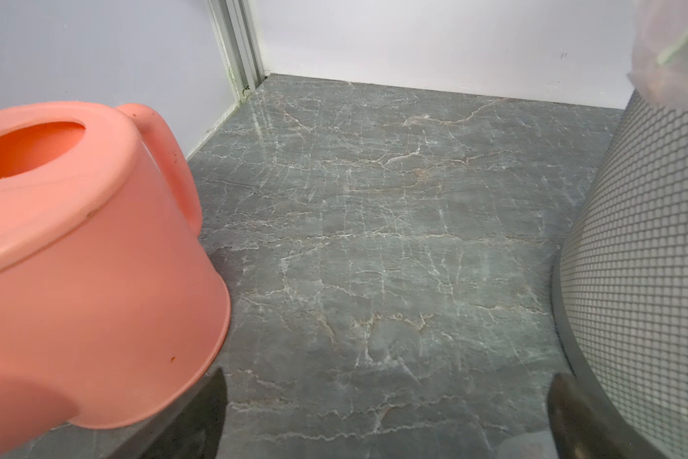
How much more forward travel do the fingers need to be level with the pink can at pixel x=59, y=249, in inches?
Roughly 0.9in ahead of the tips.
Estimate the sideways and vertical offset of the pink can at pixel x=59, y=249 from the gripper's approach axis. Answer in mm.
Move the gripper 97mm to the left and 33mm up.
